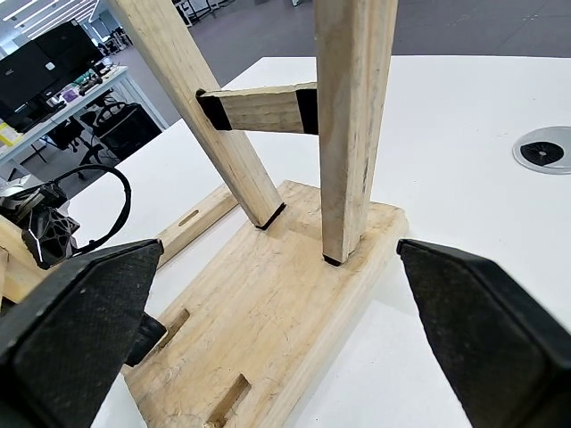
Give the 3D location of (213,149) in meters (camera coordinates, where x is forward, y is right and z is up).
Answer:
(0.211, -0.053, 0.064)

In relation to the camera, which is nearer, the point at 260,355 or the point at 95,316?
the point at 95,316

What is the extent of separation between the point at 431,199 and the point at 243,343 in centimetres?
18.8

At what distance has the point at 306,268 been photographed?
0.206 m

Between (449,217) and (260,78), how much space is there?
538 millimetres

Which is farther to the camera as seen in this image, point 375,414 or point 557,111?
point 557,111

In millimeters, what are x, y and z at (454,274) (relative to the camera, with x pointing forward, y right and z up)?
(67, 43, -10)

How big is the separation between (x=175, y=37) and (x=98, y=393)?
0.673 ft

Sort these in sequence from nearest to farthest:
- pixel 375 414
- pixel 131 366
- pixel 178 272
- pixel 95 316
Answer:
1. pixel 95 316
2. pixel 375 414
3. pixel 131 366
4. pixel 178 272

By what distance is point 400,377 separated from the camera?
16.2 cm

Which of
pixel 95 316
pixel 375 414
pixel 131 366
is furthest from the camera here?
pixel 131 366

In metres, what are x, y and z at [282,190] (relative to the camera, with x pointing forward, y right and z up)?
(0.284, 0.001, 0.043)

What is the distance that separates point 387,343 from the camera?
0.575ft

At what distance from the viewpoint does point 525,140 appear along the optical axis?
224 mm

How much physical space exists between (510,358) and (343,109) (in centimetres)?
10.6

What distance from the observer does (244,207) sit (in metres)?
0.247

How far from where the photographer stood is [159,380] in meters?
0.199

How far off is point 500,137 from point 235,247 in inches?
10.00

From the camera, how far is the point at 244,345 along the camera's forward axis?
18.6 centimetres

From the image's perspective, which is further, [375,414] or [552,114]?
[552,114]

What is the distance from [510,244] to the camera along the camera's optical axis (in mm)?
181

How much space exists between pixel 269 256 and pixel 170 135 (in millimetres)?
507

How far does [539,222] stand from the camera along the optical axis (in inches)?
7.17
